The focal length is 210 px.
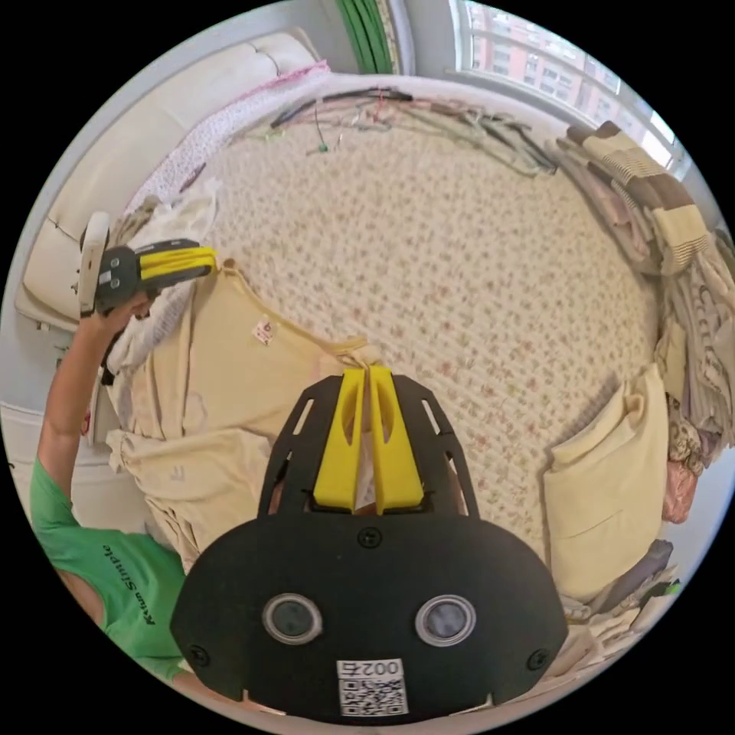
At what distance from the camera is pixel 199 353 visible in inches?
10.91

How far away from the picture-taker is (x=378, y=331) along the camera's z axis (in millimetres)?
252

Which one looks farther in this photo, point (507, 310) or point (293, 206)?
point (293, 206)

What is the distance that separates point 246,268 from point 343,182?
238mm

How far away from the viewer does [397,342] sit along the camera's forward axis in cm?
24.6

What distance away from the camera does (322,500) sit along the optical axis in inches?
2.30

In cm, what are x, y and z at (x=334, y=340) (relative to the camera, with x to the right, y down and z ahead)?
(-4.5, -4.0, 25.7)

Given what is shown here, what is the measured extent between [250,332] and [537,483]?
0.417 m

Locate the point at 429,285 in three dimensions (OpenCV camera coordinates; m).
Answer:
(0.074, -0.110, 0.251)

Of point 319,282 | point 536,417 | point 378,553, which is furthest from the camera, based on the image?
point 319,282

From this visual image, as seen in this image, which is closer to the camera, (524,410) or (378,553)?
(378,553)

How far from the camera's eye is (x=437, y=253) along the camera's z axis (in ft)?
0.840

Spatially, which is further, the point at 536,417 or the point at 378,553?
the point at 536,417

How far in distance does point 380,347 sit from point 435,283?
10.9 centimetres

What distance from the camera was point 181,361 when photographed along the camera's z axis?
27.3 cm

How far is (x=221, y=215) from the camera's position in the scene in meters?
0.348

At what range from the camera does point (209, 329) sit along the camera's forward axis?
0.914 feet

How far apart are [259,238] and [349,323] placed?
0.252m

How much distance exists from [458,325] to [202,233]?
0.560m

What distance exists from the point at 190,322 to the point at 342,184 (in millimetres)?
364

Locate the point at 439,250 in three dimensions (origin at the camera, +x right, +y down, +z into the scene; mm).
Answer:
(93, -165, 256)

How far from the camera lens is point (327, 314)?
0.265m

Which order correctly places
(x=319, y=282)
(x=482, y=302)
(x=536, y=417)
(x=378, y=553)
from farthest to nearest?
1. (x=319, y=282)
2. (x=482, y=302)
3. (x=536, y=417)
4. (x=378, y=553)
